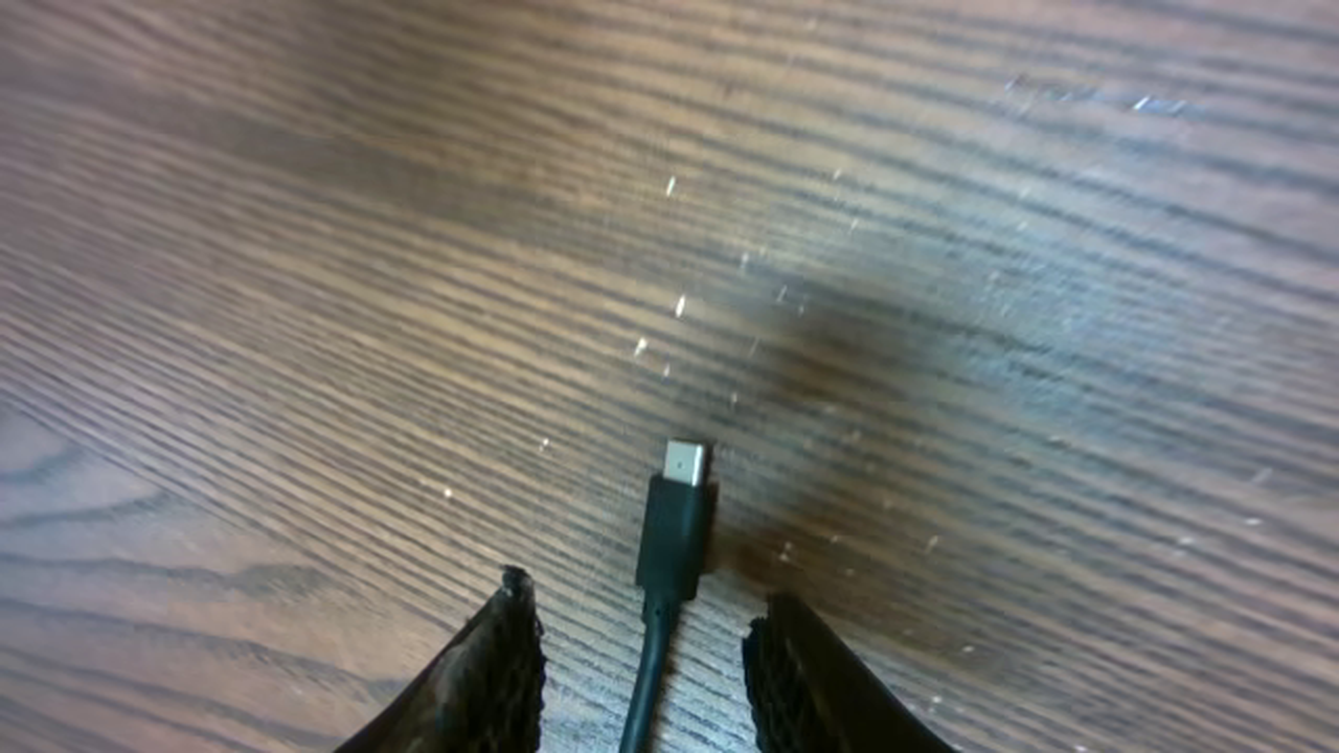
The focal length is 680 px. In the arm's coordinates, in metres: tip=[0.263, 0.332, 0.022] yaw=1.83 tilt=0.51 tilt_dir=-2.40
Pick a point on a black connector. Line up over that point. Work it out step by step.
Black connector: pixel (674, 519)
Going straight down, the gripper lands at: (701, 571)
Error right in the picture ~ -0.005 m
Error up in the picture ~ 0.010 m
Picture right, in the arm's axes = (cos(yaw), sin(yaw)) = (cos(1.83), sin(1.83)) = (-0.256, 0.967)
Picture up, in the arm's axes = (-sin(yaw), cos(yaw)) = (-0.967, -0.256)
Move = error right * picture right + error up * picture up = -0.005 * (-0.256, 0.967) + 0.010 * (-0.967, -0.256) = (-0.008, -0.007) m
New position = tip + move = (0.263, 0.332) + (-0.008, -0.007) = (0.255, 0.325) m
Distance to move = sqrt((-0.008)**2 + (-0.007)**2) = 0.011 m
Lined up before moving (within 0.02 m)? 0.011 < 0.02, so yes
